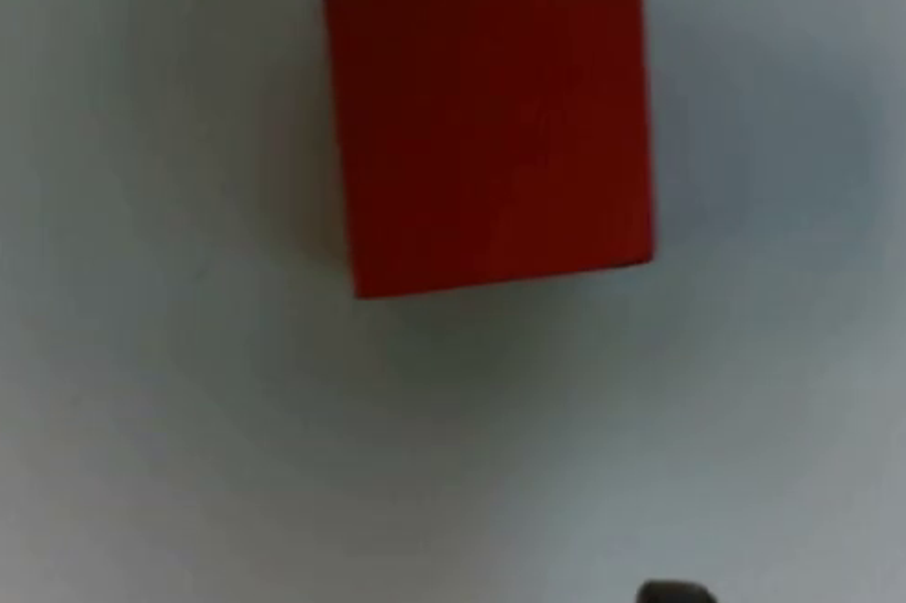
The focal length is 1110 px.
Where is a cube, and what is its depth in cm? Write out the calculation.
Pixel: (490, 114)
Opposite edges: (335, 137), (649, 101)
Apparent size = sqrt((649 - 335)**2 + (137 - 101)**2) = 316 px
Real size ~ 5.0 cm
Distance from the camera = focal length * real size / apparent size = 1110 * 5.0 / 316 = 17.6 cm
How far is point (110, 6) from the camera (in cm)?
22.5
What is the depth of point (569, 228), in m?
0.179
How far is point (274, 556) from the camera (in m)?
0.239
